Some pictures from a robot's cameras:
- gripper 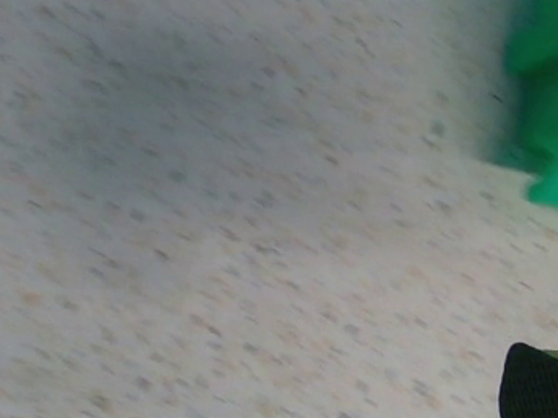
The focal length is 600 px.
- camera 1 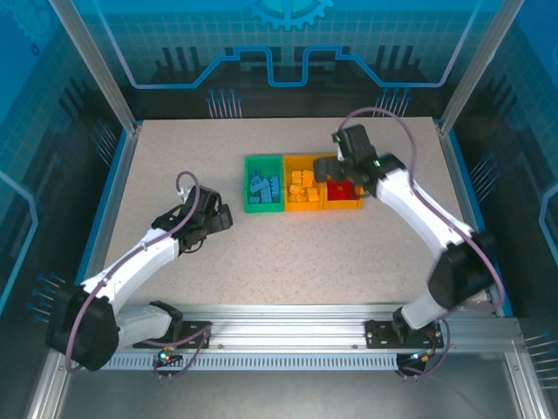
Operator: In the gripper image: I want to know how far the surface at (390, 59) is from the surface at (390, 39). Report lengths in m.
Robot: 0.008 meters
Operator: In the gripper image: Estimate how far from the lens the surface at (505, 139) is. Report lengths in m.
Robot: 0.227 meters
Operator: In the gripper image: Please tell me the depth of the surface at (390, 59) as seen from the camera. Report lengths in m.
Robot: 0.221 meters
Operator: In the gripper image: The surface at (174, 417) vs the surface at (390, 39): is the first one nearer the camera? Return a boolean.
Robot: True
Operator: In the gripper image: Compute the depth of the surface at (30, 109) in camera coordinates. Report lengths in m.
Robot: 0.191 meters
